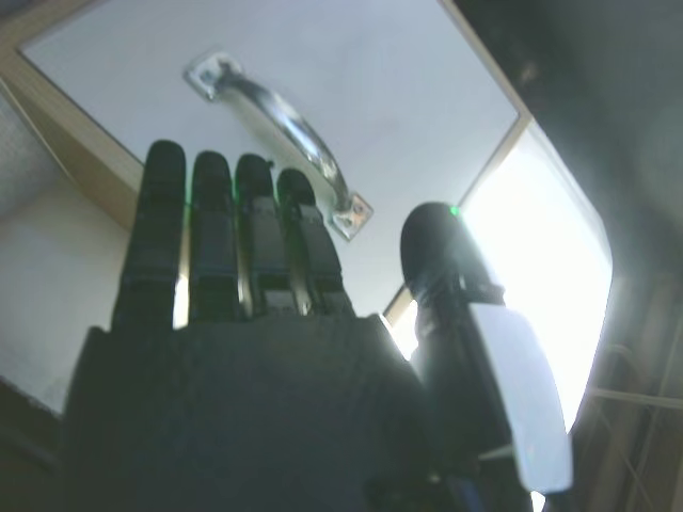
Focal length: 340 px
the spot at pixel (666, 54) camera range (centimeters):
57
the spot at pixel (619, 21) camera range (centimeters):
58
depth of the spot at pixel (430, 22) (centimeters):
27
the spot at pixel (630, 154) depth from viewpoint (centimeters):
71
